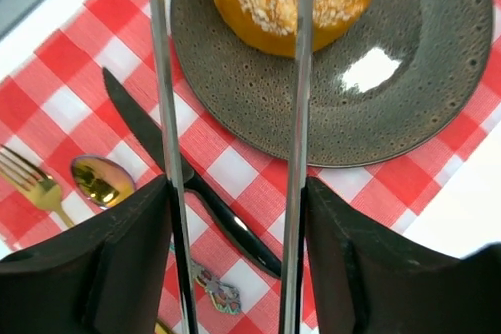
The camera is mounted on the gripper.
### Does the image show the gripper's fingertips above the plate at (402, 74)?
No.

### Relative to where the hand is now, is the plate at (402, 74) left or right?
Right, I think.

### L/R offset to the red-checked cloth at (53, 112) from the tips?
15 centimetres left.

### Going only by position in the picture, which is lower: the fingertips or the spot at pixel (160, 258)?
In the picture, the spot at pixel (160, 258) appears lower than the fingertips.

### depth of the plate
I'd say 30 centimetres.

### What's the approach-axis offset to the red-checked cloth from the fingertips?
Close to 13 centimetres.

